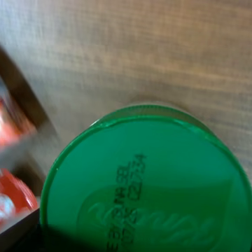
Need depth of the spot at (194, 116) from the camera. Answer in millimetres. Just the number.
143

Of the spot at (28, 35) and the green lid @ (148, 189), which lies nearer to the camera?
green lid @ (148, 189)

Which is more close to camera, the spot at (125, 57) or the spot at (169, 216)?
spot at (169, 216)

how about the spot at (138, 87), is it farther than 300 millimetres from the camera
no

Estimate the distance from the camera to the spot at (5, 236). Answer in millimetres. Just the number.
65

